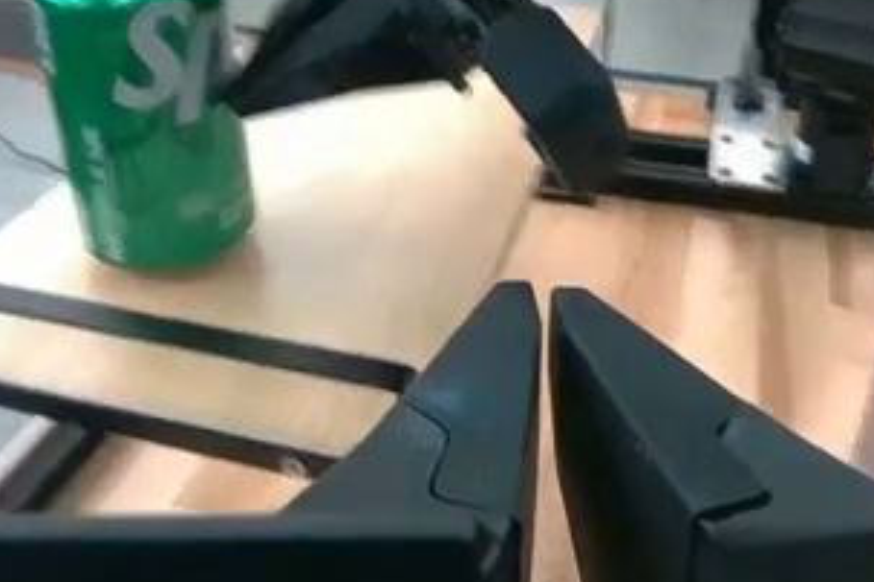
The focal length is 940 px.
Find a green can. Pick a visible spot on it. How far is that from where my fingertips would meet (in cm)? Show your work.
Where the fingertips would meet: at (545, 324), depth ≈ 11.0 cm
Green can: at (142, 82), depth ≈ 30.9 cm
Ahead = object depth - fingertip depth = 30.9 - 11.0 = 19.9 cm
Right of the fingertips ≈ -11.5 cm
Down from the fingertips ≈ -4.5 cm
Distance = sqrt(ahead^2 + right^2 + down^2) = sqrt(19.9^2 + (-11.5)^2 + (-4.5)^2) = 23.4 cm
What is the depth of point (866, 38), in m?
0.573
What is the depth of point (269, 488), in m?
0.444
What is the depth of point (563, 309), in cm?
9.7
